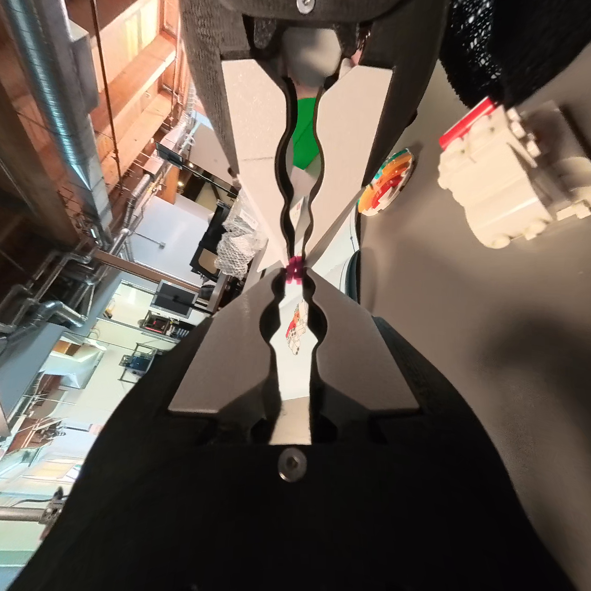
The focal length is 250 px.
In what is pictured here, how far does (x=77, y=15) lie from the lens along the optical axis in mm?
2869

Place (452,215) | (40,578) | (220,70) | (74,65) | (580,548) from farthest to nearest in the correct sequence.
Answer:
1. (74,65)
2. (452,215)
3. (220,70)
4. (580,548)
5. (40,578)

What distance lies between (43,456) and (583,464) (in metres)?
7.195

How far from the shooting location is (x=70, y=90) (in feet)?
7.608

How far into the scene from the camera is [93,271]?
4.661 meters

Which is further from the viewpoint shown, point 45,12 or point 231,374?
point 45,12

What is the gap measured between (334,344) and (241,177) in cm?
9.1

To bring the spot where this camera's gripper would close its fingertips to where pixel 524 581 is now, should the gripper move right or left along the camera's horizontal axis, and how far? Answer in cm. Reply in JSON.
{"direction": "right", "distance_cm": 3.4}

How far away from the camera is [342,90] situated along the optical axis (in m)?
0.094

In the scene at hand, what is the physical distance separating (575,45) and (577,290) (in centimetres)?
13.0

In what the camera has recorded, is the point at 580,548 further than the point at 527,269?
No

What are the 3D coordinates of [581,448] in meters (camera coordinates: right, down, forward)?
(0.088, 0.047, 0.077)

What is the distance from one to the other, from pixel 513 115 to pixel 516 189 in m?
0.024

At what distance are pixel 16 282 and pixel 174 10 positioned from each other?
573.3cm

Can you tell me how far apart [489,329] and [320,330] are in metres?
0.077

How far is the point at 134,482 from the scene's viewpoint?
5.0 cm

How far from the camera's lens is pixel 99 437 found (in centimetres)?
5.8

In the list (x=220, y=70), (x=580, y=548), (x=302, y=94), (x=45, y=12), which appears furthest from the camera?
(x=45, y=12)

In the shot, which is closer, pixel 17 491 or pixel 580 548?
pixel 580 548

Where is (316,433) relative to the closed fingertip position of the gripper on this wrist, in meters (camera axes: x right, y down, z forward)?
(0.016, 0.118, 0.032)

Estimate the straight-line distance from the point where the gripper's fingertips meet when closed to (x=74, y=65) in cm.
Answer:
355.2

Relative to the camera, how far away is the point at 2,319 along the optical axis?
11.267ft

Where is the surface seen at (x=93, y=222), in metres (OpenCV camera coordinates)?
(-3.390, -1.220, 4.154)

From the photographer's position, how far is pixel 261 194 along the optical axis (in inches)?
4.88

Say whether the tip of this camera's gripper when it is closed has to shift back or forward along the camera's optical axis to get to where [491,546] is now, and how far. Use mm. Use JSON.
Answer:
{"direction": "back", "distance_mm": 112}

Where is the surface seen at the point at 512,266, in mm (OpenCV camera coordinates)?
(99, -13, 113)

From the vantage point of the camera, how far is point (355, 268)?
22.8cm
